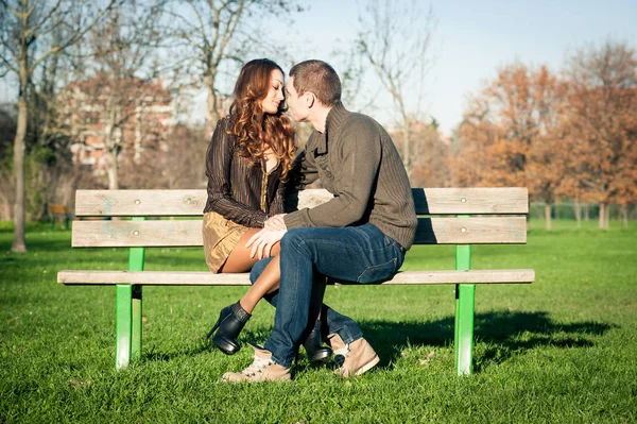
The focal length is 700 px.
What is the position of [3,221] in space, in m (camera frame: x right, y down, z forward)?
(-15.47, 0.47, 34.50)

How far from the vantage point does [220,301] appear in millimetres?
8719

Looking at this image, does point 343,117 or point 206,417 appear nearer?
point 206,417

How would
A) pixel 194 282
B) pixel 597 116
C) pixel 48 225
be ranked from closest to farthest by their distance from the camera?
1. pixel 194 282
2. pixel 48 225
3. pixel 597 116

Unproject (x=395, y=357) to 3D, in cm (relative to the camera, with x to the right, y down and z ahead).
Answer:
(51, 96, 462)

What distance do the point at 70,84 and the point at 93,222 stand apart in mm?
23043

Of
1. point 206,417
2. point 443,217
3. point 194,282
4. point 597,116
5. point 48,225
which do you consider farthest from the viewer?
point 597,116

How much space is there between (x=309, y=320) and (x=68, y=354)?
6.35ft

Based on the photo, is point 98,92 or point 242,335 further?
point 98,92

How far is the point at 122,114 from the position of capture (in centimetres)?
2634

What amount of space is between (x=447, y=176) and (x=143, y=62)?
130 ft

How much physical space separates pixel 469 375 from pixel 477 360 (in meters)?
0.58

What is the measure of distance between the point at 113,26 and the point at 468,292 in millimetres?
19603

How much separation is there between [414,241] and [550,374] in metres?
1.11

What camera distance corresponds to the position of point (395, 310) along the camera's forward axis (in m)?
7.70

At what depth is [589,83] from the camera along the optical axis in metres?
44.3

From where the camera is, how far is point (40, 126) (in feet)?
102

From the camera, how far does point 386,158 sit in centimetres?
388

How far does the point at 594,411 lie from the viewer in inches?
133

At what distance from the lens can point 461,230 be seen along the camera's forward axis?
177 inches

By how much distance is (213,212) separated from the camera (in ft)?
13.9

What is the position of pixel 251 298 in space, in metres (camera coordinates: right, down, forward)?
(-0.37, 0.47, 3.86)
